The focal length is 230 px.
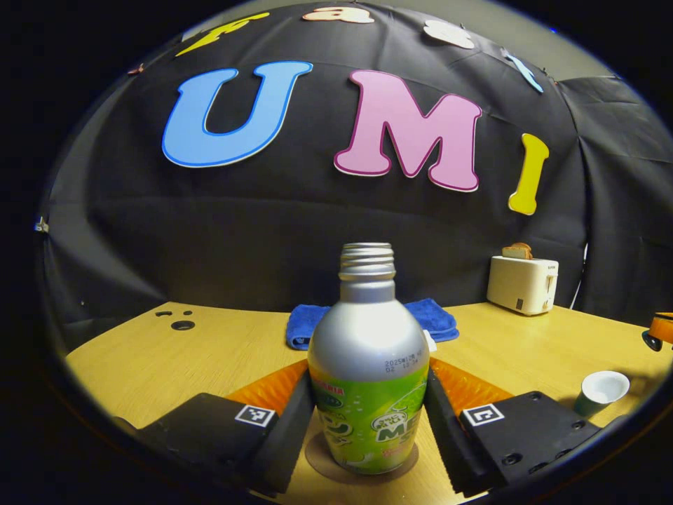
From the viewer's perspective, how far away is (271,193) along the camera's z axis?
404mm

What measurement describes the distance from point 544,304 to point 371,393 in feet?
2.006

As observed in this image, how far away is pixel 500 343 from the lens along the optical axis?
1.005ft

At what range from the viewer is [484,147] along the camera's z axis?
420mm

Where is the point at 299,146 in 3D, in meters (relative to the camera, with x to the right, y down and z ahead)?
(-0.077, -0.224, 0.380)

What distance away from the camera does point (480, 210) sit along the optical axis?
1.558ft

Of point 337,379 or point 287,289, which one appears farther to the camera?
point 287,289

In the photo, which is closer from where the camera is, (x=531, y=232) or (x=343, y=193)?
(x=343, y=193)

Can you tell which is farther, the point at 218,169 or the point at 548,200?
the point at 548,200

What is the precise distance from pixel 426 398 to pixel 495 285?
61.1 centimetres

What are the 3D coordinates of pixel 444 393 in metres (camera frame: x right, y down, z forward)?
(0.047, 0.076, 0.078)

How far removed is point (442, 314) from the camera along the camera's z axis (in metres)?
0.431

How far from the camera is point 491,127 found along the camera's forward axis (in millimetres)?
408

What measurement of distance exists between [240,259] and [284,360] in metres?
0.244

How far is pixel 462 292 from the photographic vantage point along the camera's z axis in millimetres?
545

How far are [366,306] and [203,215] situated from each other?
0.434 meters

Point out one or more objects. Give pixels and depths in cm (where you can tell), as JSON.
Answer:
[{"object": "round brown coaster", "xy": [320, 466]}, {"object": "teacup", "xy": [599, 393]}, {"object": "water bottle", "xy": [369, 393]}, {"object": "folded blue cloth", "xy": [435, 318], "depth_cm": 41.8}]

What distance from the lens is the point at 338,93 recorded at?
0.358 meters
